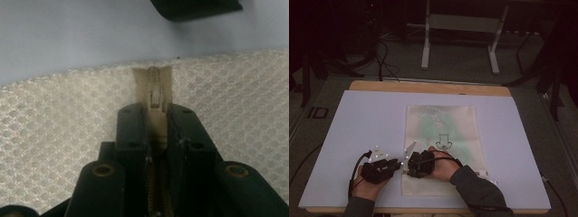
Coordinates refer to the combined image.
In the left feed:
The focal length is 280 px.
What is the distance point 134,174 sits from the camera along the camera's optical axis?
74mm

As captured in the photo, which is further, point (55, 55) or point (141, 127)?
point (55, 55)

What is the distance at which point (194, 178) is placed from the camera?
0.073 meters

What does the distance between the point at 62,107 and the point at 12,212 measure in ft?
0.208

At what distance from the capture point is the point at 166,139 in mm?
95

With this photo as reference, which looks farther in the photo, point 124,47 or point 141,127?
point 124,47

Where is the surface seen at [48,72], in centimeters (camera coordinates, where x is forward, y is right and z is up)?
(12.1, -4.3, 1.6)

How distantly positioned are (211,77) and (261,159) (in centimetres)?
4.0

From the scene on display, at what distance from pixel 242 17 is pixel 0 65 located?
113mm

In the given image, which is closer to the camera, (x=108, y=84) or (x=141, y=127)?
(x=141, y=127)

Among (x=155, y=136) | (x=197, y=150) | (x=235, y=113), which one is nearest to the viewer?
(x=197, y=150)

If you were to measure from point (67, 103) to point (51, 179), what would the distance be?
0.108 feet

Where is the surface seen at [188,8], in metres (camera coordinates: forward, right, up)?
(0.106, 0.016, 0.038)

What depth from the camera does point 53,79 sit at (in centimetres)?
11.8

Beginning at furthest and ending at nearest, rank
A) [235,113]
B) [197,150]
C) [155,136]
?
[235,113]
[155,136]
[197,150]

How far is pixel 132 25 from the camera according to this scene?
0.127 metres

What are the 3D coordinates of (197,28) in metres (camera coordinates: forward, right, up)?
(0.128, 0.024, 0.036)

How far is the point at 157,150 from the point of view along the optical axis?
9.5 centimetres

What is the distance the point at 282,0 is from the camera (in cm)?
13.2

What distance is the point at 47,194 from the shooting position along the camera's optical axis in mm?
111

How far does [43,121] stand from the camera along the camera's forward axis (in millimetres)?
115
